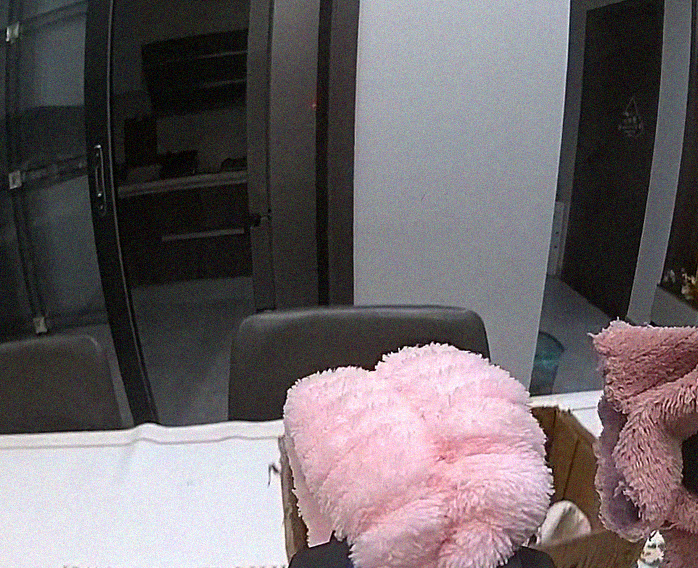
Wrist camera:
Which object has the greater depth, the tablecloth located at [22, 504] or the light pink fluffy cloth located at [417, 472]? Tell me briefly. The tablecloth lies farther out.
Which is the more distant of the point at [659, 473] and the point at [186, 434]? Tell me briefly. My answer is the point at [186, 434].
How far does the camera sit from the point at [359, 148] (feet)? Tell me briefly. The camera is 4.3 feet from the point at [359, 148].
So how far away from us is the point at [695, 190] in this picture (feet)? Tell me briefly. The camera is 6.9 feet from the point at [695, 190].
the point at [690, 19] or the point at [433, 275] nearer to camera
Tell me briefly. Should be the point at [433, 275].
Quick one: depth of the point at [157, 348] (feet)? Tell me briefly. Roughly 8.3 feet.
